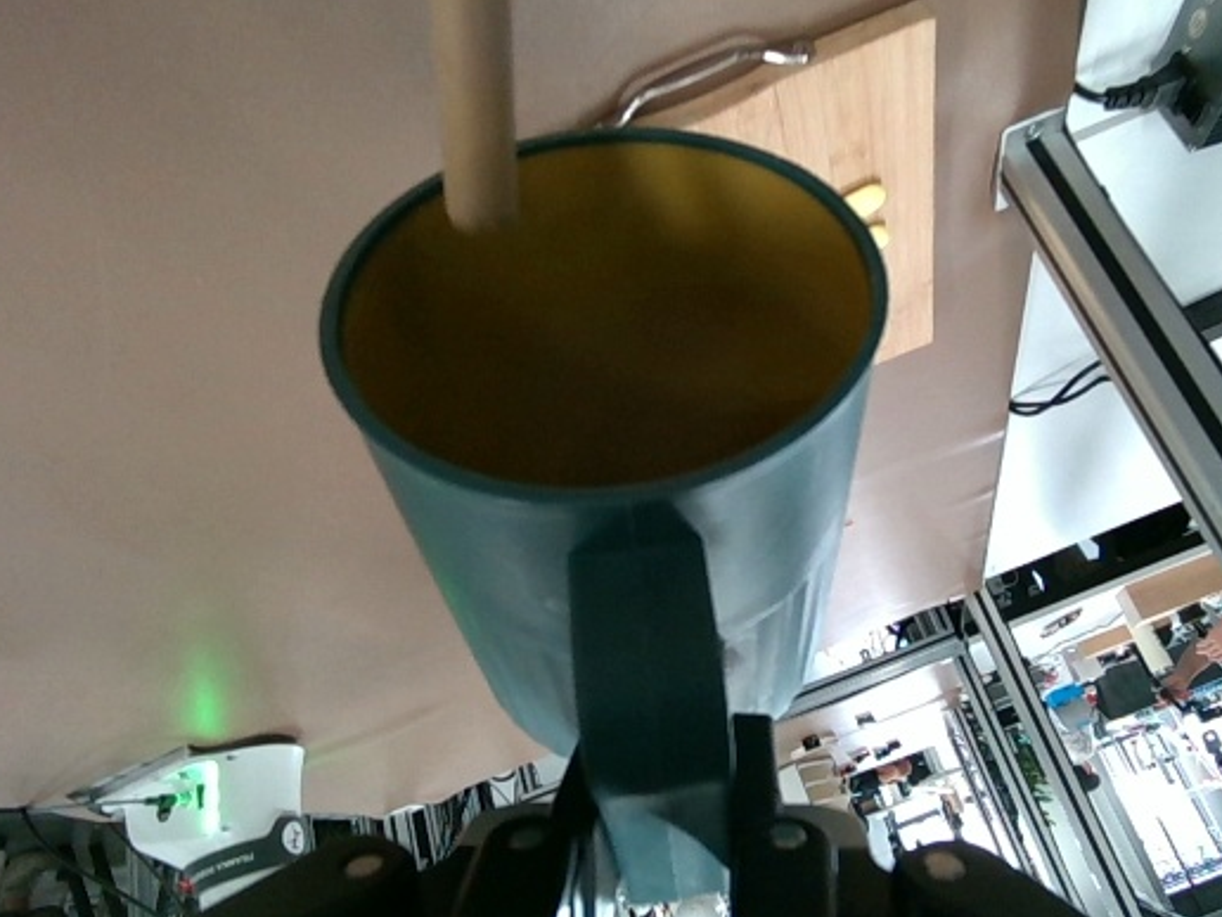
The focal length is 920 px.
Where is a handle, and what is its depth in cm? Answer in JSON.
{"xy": [666, 81], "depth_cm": 43.8}
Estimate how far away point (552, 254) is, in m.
0.167
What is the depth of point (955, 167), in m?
0.568
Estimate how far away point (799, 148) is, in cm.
48.8
